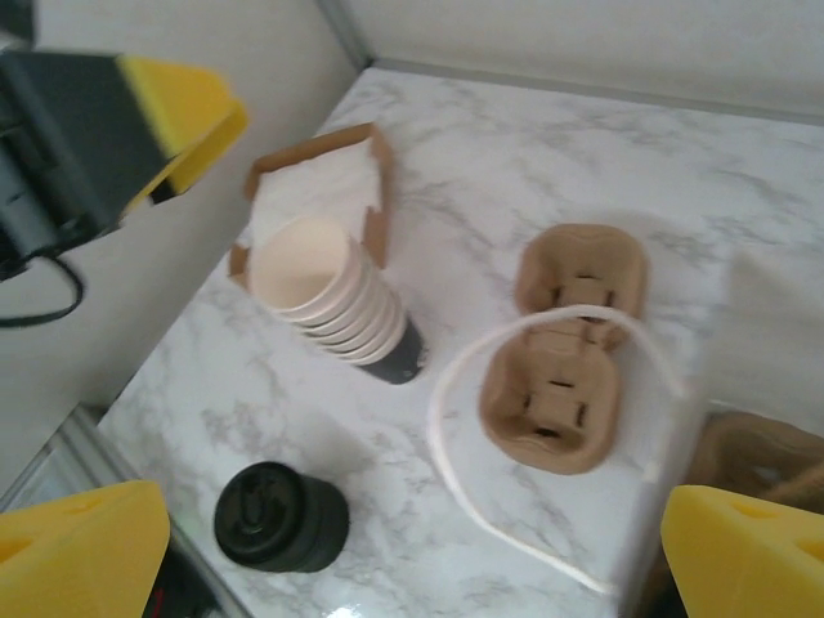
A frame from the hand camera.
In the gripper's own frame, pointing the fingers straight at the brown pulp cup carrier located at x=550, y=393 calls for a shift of 11.8 centimeters right and 17.9 centimeters down.
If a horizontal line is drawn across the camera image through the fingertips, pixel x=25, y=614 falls below it.
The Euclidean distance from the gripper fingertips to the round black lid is 38.1 centimeters.
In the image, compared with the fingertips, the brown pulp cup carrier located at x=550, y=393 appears higher.
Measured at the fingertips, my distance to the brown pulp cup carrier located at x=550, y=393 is 37.6 centimeters.
